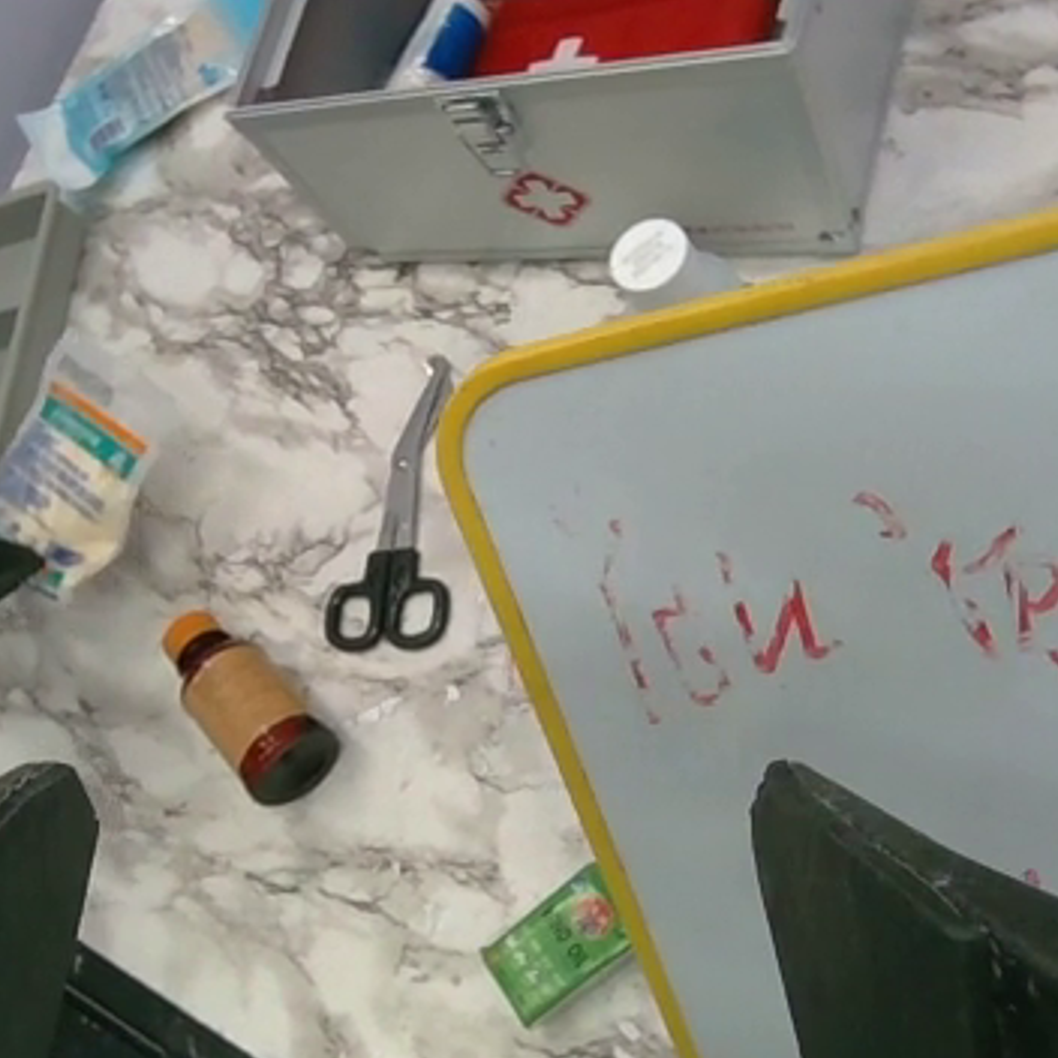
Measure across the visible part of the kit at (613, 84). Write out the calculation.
Actual size ~ 27.8 cm
Endpoints: (238, 84), (891, 84)
Size in pixels = 891 - 238 = 653 px
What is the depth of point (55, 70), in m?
0.85
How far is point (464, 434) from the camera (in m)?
0.26
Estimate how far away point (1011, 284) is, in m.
0.20
